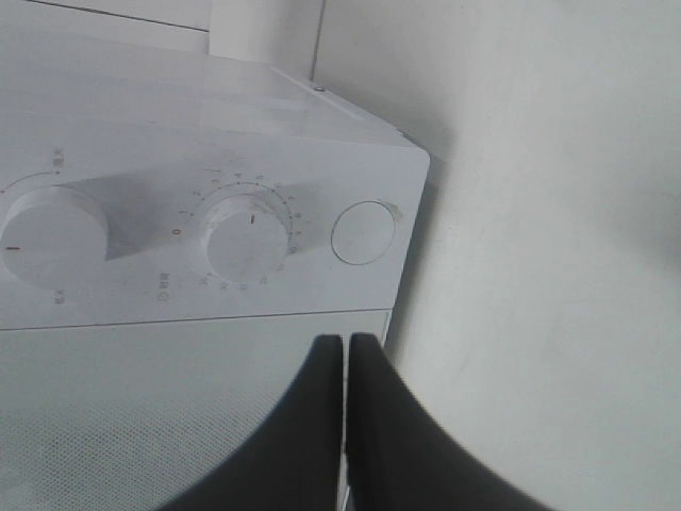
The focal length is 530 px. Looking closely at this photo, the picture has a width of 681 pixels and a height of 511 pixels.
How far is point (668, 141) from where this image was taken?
0.173 meters

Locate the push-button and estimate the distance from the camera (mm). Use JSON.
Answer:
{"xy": [366, 232], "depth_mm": 271}

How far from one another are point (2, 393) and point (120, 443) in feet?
0.203

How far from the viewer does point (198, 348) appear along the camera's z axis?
26.3cm

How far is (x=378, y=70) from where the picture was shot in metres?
0.365

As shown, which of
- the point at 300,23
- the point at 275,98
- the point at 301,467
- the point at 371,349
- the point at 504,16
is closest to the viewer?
the point at 301,467

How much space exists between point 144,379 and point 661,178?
0.769 feet

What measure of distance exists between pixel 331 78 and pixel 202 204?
0.245m

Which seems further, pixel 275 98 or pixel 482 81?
pixel 275 98

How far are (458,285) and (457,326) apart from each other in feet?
0.067

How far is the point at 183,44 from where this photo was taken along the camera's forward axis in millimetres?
969

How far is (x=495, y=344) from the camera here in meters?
0.244

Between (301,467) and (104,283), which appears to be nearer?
(301,467)

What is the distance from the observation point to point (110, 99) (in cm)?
23.6

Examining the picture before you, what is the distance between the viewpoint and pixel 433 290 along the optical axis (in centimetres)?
29.2

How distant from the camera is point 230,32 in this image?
2.676 feet

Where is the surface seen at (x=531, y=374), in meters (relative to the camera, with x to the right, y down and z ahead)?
(0.080, 0.058, 0.223)

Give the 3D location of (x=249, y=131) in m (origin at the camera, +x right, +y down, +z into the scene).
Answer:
(-0.040, -0.045, 0.233)
